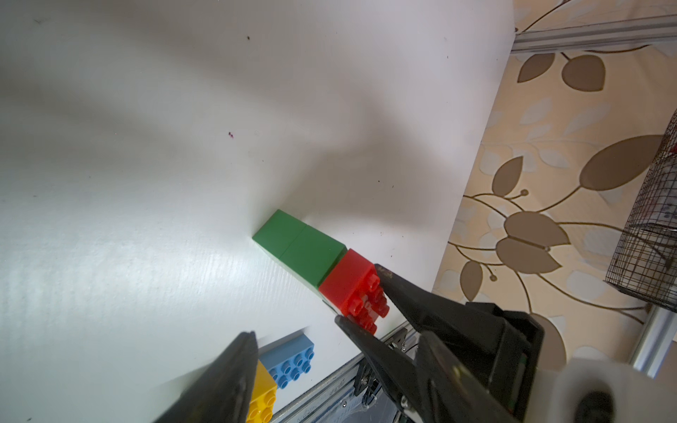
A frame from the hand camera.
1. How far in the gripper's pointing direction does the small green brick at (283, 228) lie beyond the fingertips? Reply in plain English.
The small green brick at (283, 228): 9.7 cm.
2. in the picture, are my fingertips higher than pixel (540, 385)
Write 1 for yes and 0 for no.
1.
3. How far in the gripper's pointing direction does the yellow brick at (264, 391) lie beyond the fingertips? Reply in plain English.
The yellow brick at (264, 391): 4.8 cm.
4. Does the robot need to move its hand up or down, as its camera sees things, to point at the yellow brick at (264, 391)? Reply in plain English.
Head down to aim at the yellow brick at (264, 391).
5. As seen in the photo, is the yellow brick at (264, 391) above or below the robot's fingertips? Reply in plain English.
The yellow brick at (264, 391) appears below the robot's fingertips in the photo.
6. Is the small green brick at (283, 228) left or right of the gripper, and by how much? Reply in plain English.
About 4.3 cm left.
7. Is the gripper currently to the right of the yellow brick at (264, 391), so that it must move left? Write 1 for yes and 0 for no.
1
